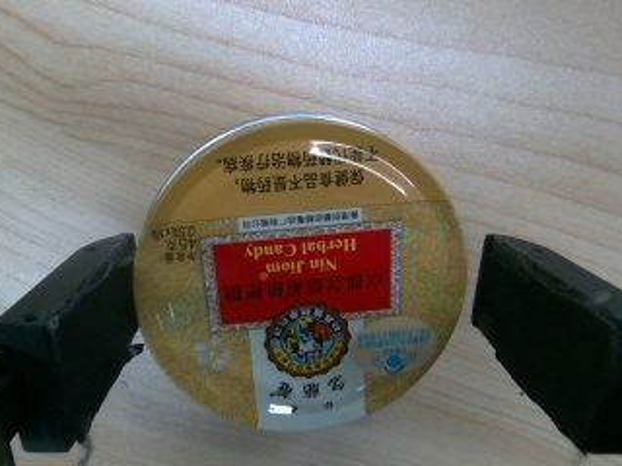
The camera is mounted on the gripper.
Give a pixel on the counter, and its distance along the optical axis in inches.
(8, 117), 3.6 in
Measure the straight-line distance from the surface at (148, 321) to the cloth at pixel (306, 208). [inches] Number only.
not visible
i need the depth for the surface at (374, 164)
[inches] Number only.
2.8
Give the pixel coordinates of the round candy tin.
(304, 270)
